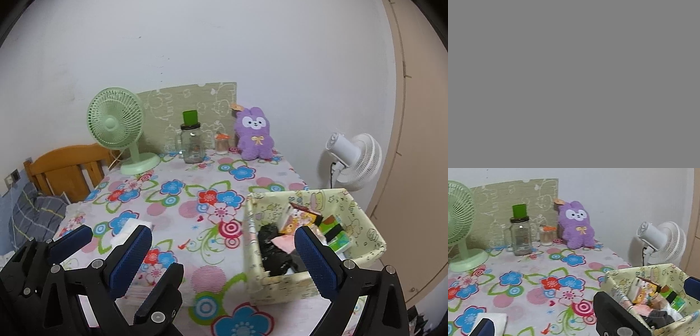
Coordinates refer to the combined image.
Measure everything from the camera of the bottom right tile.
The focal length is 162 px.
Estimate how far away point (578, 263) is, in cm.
53.4
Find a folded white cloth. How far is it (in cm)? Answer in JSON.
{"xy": [499, 325], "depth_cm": 28.6}
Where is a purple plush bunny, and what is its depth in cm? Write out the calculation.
Pixel: (576, 226)
Endpoints: (560, 228), (590, 223)
Size in the image = √((590 − 560)² + (228 − 223)²) = 30 px
True size ≈ 12.5 cm
Depth = focal length × true size ÷ size in the image = 162 × 12.5 ÷ 30 = 67.5 cm
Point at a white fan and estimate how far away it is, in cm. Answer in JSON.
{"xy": [664, 246], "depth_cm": 69.9}
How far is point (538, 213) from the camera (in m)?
0.679
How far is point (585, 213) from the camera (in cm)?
65.1
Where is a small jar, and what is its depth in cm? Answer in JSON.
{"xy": [547, 235], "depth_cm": 65.5}
